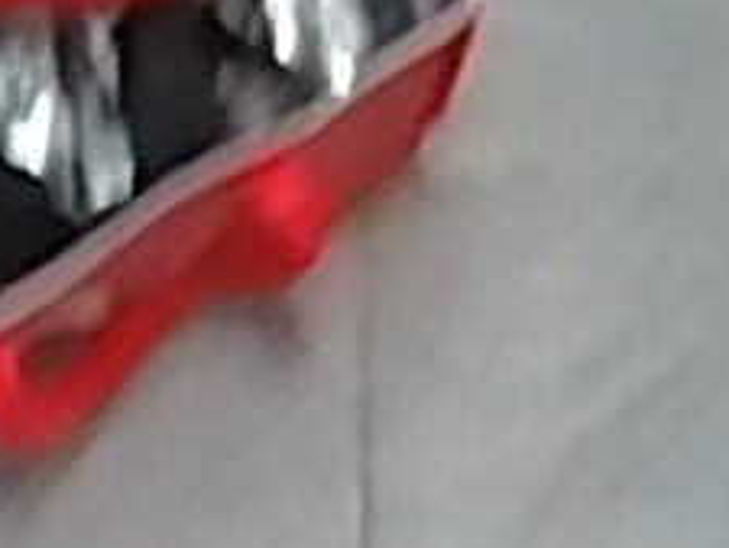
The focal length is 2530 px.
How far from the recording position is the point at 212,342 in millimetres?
1443

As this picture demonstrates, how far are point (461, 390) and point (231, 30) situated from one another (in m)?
0.247

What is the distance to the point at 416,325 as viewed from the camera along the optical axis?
1425 mm

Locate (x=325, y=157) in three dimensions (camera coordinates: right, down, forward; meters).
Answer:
(-0.019, -0.057, 1.242)

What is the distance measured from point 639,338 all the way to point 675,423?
51 millimetres

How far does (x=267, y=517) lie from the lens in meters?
1.400

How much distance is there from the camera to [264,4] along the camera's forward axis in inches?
58.26

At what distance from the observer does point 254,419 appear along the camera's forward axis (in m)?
1.423

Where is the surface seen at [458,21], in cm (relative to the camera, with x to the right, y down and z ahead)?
(4.8, -13.1, 130.9)

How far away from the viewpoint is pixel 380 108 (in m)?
1.249

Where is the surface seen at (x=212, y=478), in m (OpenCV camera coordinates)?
(-0.085, 0.114, 1.416)

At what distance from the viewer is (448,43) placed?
1.266 meters

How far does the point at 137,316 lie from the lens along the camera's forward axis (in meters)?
1.351

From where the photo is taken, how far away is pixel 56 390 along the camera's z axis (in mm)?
1351
